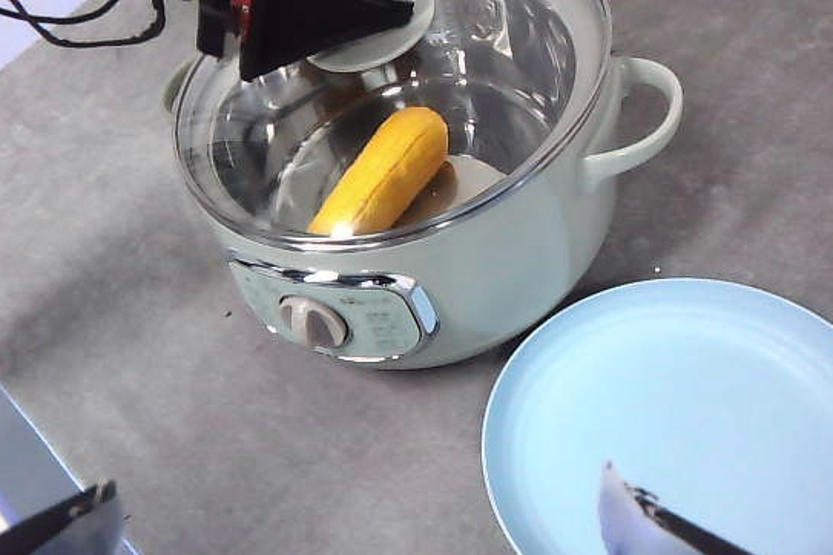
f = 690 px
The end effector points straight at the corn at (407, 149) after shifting 25 mm to the right and 44 mm up.
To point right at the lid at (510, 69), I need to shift 91 mm to the right and 88 mm up.
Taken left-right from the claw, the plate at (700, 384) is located 182 mm to the right.
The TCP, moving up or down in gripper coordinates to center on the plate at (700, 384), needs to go 74 mm down.
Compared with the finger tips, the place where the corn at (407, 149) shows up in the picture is higher.
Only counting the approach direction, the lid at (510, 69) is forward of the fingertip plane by 357 mm.
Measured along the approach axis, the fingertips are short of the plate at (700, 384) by 233 mm.
